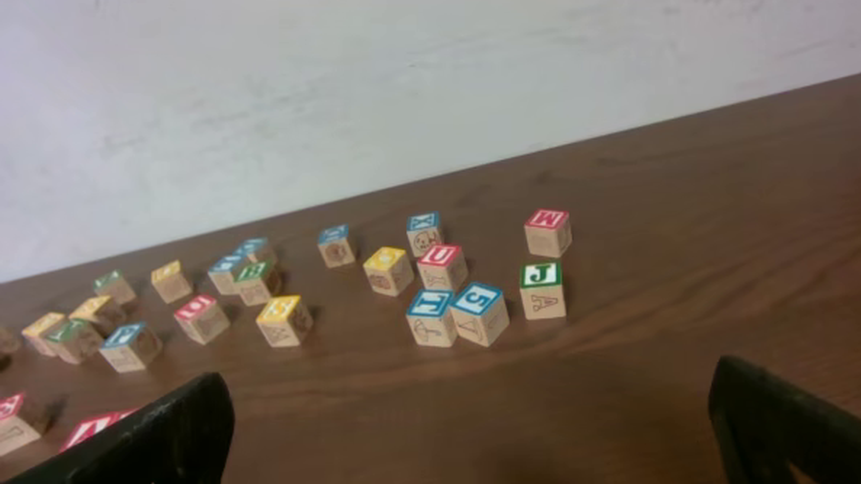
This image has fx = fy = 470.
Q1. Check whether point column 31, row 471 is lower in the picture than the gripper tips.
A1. yes

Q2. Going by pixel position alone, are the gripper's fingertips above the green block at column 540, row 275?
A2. no

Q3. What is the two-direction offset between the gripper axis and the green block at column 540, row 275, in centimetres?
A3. right by 5.8 centimetres and down by 9.9 centimetres

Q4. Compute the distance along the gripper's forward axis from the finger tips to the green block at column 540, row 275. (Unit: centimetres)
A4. 23.5 centimetres

